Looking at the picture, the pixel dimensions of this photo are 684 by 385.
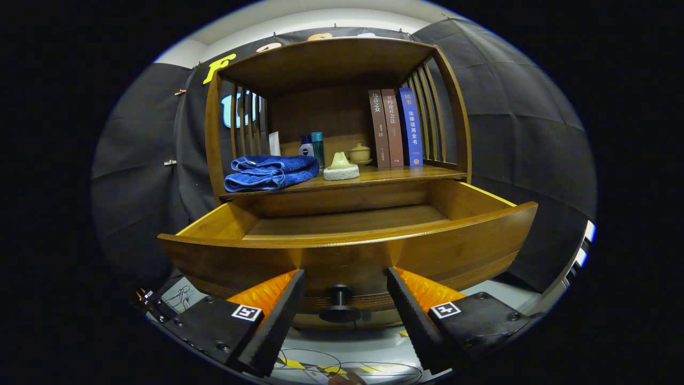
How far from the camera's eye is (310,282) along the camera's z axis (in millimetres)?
137

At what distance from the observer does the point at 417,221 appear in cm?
36.2

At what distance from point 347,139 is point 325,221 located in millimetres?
370

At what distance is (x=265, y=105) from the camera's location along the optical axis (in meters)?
0.535

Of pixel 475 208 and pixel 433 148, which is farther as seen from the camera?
pixel 433 148

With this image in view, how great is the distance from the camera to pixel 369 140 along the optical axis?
605 mm

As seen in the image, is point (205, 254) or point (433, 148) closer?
point (205, 254)

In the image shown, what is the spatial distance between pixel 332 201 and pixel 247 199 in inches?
8.70

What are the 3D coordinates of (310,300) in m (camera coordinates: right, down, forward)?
(-0.035, 0.114, 0.142)

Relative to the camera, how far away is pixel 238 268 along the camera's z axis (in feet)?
0.439

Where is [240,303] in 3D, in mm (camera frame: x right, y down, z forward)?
(-62, 70, 70)

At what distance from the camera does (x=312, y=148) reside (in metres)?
0.555

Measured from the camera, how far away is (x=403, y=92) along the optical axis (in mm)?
380

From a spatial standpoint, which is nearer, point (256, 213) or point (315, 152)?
point (256, 213)

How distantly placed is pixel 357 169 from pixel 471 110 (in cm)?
82.0

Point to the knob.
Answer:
[340, 304]

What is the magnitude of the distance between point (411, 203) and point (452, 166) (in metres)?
0.160

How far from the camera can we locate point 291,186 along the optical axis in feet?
1.077
